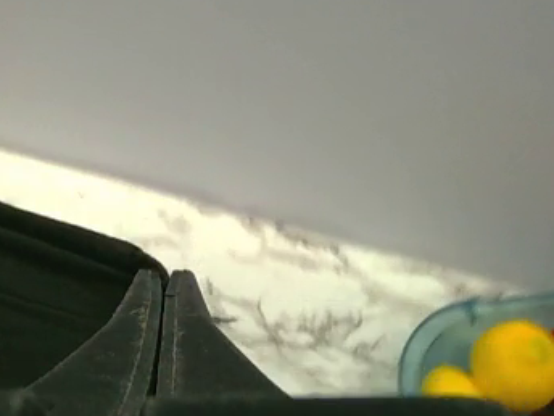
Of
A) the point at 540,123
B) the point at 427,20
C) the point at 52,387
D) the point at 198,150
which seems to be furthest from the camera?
the point at 198,150

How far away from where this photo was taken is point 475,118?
50.4cm

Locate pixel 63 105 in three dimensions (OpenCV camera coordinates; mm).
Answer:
(-212, -102, 608)

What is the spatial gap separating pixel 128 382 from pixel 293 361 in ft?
1.691

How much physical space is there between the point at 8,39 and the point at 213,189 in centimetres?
24.8

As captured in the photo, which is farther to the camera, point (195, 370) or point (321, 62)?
point (321, 62)

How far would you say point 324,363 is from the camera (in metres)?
0.584

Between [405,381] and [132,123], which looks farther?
[132,123]

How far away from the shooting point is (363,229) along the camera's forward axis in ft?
2.127

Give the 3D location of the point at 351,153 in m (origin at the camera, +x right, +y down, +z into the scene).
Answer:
(0.064, -0.047, 0.567)

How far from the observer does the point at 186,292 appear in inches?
4.98

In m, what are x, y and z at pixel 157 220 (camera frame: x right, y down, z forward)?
(-0.126, 0.013, 0.655)

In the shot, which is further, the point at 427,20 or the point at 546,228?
the point at 546,228

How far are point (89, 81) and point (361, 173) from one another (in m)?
0.264

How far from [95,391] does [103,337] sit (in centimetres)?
2.2

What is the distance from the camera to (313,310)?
61.3cm

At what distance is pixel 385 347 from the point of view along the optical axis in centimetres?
59.9

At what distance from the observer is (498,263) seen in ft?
2.102

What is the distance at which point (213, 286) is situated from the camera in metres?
0.618

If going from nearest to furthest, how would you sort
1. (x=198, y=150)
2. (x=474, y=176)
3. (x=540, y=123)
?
(x=540, y=123)
(x=474, y=176)
(x=198, y=150)

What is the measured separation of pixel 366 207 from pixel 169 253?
0.199 meters

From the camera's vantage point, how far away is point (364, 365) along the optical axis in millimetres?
587
